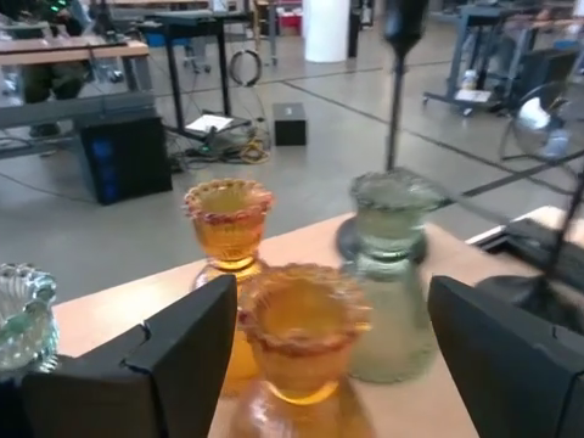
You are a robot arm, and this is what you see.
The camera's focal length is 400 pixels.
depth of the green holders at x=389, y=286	19 cm
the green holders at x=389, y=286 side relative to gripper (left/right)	right
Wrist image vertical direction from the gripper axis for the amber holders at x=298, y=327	down
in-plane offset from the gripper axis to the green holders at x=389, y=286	right by 3 cm / down by 4 cm
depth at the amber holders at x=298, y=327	12 cm
